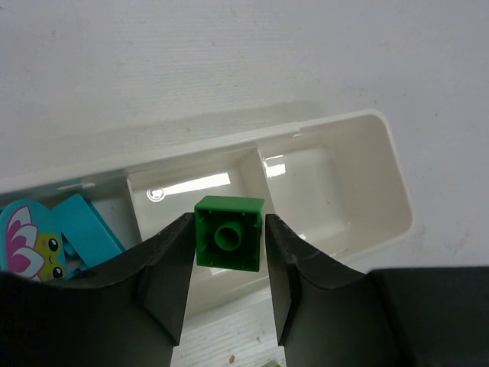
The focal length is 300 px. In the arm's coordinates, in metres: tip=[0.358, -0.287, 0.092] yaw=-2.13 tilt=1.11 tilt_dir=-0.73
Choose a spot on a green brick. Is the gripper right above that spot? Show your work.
Green brick: at (228, 221)
Spot straight below the gripper: (234, 220)
Gap right in the image ≈ -0.004 m
Gap up in the image ≈ 0.000 m
Image right, in the arm's axes = (cos(yaw), sin(yaw)) = (cos(-2.13), sin(-2.13)) = (-0.531, -0.848)
Image up, in the arm's axes = (-sin(yaw), cos(yaw)) = (0.848, -0.531)
Move = gap right × image right + gap up × image up = -0.004 × (-0.531, -0.848) + 0.000 × (0.848, -0.531) = (0.002, 0.003) m
New position = tip + move = (0.358, -0.287) + (0.002, 0.003) = (0.360, -0.284) m
Length of the move = √(0.002² + 0.003²) = 0.004 m
Lined up (within 0.02 m)? 0.004 < 0.02, so yes
